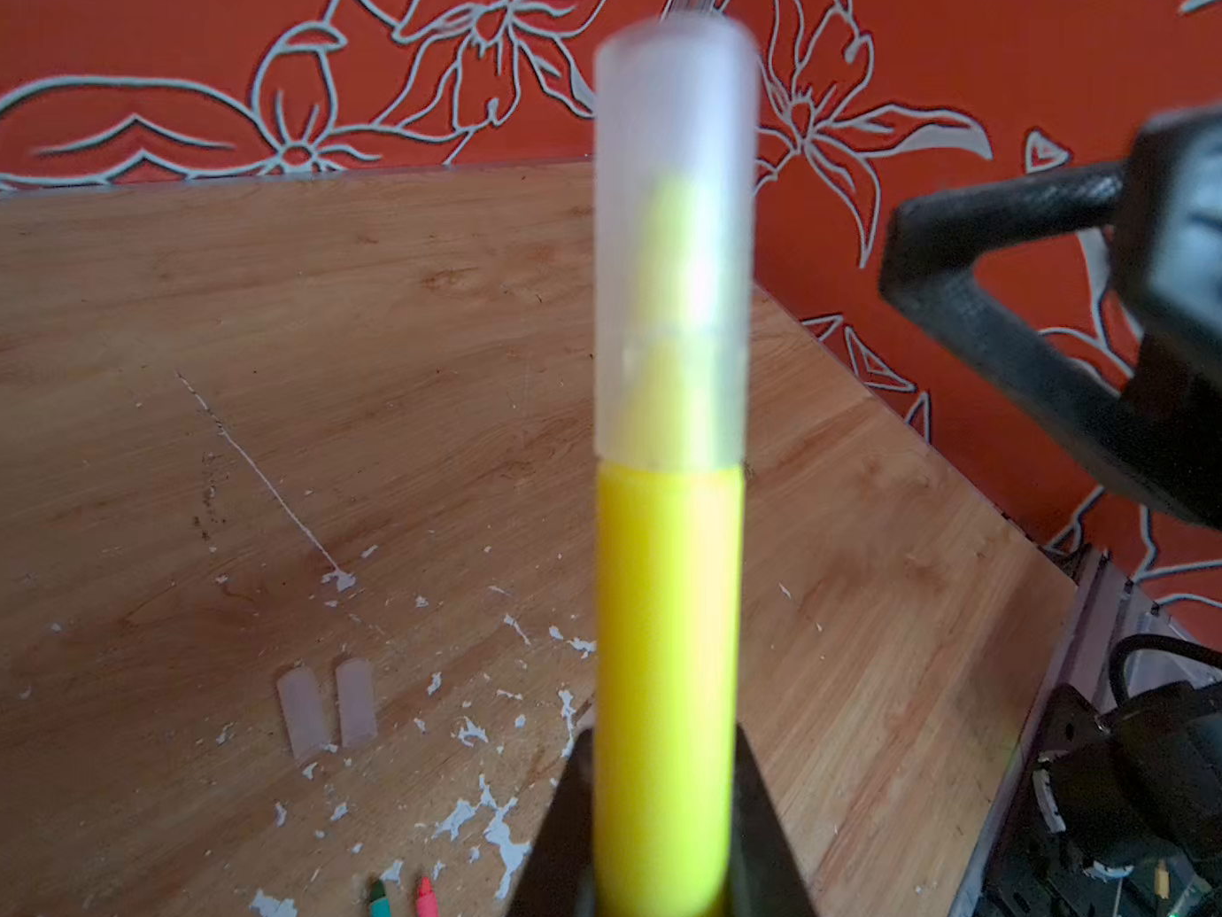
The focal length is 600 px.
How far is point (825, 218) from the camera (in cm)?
73.5
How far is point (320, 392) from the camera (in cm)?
41.2
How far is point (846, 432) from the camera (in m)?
0.605
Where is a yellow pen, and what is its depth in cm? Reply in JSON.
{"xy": [677, 70], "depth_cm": 4.9}
